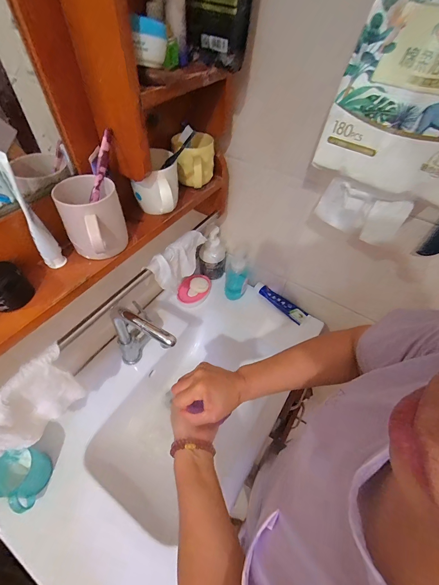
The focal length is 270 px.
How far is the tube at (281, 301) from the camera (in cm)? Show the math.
Opposite edges: (256, 285), (304, 320)
Real span ≈ 18.8 cm
Span in pixels = √((304 − 256)² + (320 − 285)²) = 59 px
Depth = focal length × real span ÷ span in pixels = 270 × 18.8 ÷ 59 = 86.0 cm
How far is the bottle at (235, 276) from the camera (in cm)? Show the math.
Opposite edges: (238, 251), (235, 300)
Real span ≈ 14.9 cm
Span in pixels = √((238 − 235)² + (300 − 251)²) = 49 px
Depth = focal length × real span ÷ span in pixels = 270 × 14.9 ÷ 49 = 82.1 cm
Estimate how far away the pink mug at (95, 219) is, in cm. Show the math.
Opposite edges: (77, 175), (105, 259)
Real span ≈ 13.5 cm
Span in pixels = √((105 − 77)² + (259 − 175)²) = 89 px
Depth = focal length × real span ÷ span in pixels = 270 × 13.5 ÷ 89 = 41.0 cm
